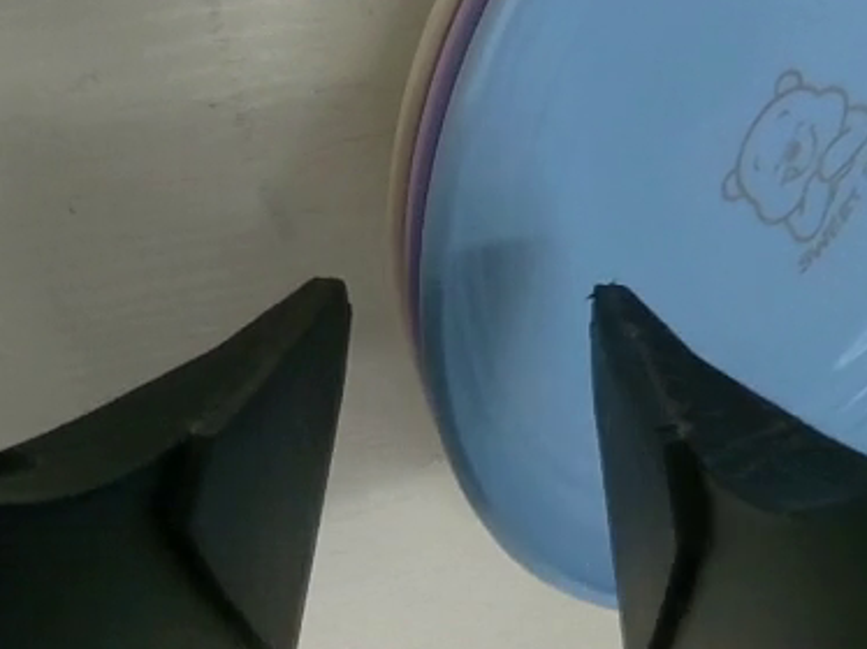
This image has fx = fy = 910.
Between the probably cream plate near (x=411, y=112) and the blue plate near (x=863, y=54), my fingertips are closest to the probably cream plate.
Measured from the camera, the lilac plate near (x=457, y=47) is 137 mm away.
